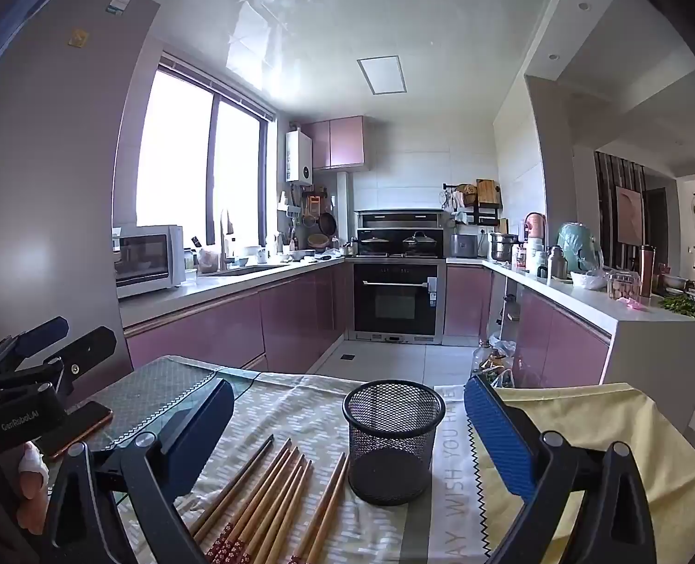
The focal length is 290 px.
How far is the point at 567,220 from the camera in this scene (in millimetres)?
1434

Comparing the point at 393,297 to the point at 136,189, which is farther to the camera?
the point at 393,297

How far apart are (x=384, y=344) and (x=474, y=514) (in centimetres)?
243.0

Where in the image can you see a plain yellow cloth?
[577, 426]

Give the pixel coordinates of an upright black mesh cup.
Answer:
(392, 440)

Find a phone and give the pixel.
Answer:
(80, 426)

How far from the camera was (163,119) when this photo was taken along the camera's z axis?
1.271 metres

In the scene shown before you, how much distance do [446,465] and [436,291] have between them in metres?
2.267

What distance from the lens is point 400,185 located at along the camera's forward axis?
114.07 inches

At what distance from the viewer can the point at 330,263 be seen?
86.24 inches

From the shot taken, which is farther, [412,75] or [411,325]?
[411,325]

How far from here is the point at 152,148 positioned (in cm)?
123.7

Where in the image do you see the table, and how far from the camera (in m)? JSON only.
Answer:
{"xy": [128, 394], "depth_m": 0.360}

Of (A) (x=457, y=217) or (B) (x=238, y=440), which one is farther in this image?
(A) (x=457, y=217)

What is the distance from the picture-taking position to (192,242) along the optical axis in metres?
1.513

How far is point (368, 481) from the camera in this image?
0.208 m

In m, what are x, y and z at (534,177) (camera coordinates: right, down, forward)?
(1.330, -0.777, 1.617)

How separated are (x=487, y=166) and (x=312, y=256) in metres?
2.088

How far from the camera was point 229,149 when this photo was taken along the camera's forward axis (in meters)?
2.001

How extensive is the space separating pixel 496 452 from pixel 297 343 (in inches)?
67.48

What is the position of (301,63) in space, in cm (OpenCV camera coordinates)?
(-33.1, -162.8, 162.3)
